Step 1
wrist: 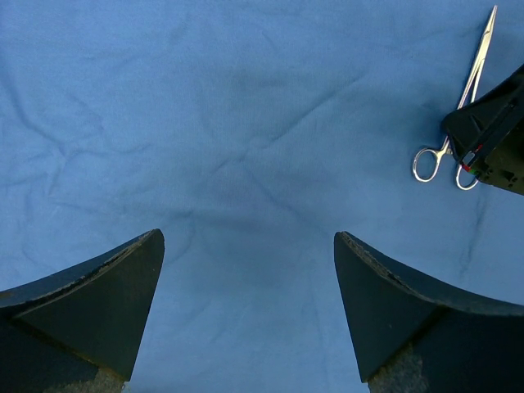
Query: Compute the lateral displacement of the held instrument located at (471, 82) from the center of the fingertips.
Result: right by 19.3 cm
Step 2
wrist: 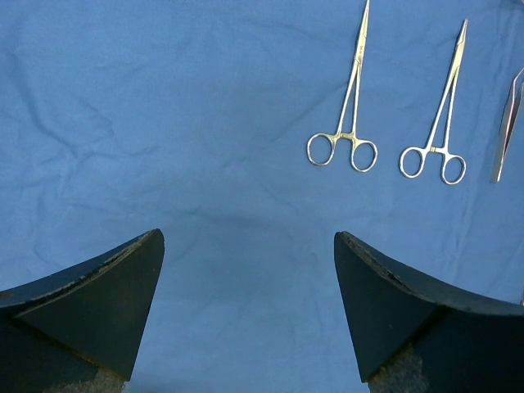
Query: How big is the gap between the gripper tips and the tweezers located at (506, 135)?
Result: approximately 33.3 cm
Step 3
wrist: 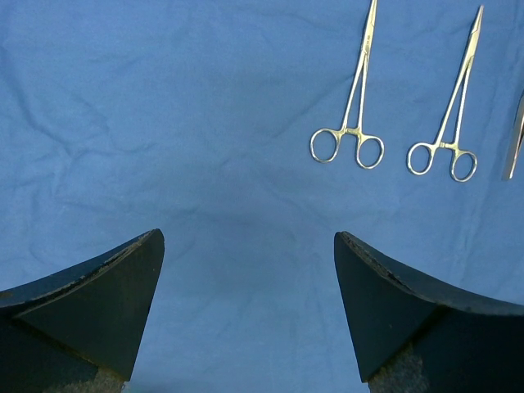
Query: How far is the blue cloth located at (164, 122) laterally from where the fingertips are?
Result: left by 7.7 cm
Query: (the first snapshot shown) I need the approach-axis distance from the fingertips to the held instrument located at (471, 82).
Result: approximately 18.6 cm
